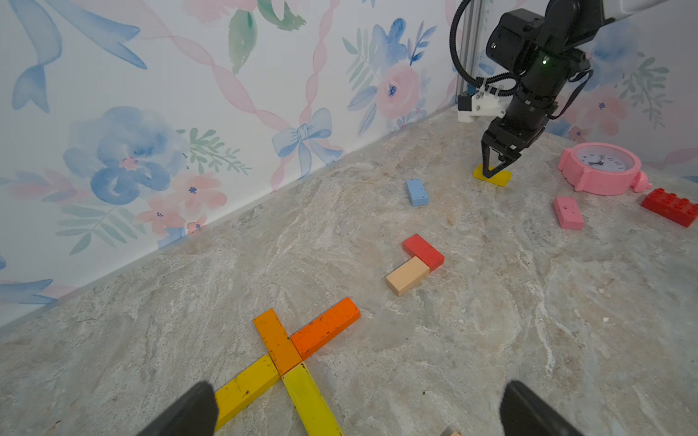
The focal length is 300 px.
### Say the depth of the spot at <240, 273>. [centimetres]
about 47.6 cm

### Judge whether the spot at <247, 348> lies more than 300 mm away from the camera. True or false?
true

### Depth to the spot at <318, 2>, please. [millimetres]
about 540 mm

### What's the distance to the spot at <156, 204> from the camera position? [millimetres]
about 533 mm

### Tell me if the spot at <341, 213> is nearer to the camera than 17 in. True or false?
false

